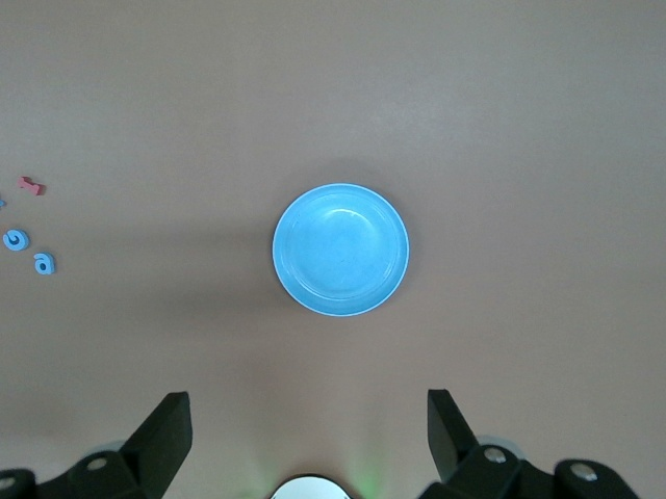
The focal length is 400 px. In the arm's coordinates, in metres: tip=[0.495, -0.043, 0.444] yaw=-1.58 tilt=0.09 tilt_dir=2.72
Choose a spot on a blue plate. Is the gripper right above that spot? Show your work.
Blue plate: pixel (340, 243)
Going straight down, the gripper lands at: (335, 232)
Error right in the picture ≈ 0.007 m
Error up in the picture ≈ -0.018 m
Picture right, in the arm's axes = (cos(yaw), sin(yaw)) = (cos(-1.58), sin(-1.58)) = (-0.009, -1.000)
Picture up, in the arm's axes = (-sin(yaw), cos(yaw)) = (1.000, -0.009)
Move = error right * picture right + error up * picture up = 0.007 * (-0.009, -1.000) + (-0.018) * (1.000, -0.009) = (-0.018, -0.007) m
Goal = tip + move = (0.495, -0.043) + (-0.018, -0.007) = (0.477, -0.050) m
Length of the move = sqrt((-0.018)^2 + (-0.007)^2) = 0.019 m
Lined up (within 0.02 m)? 0.019 < 0.02, so yes
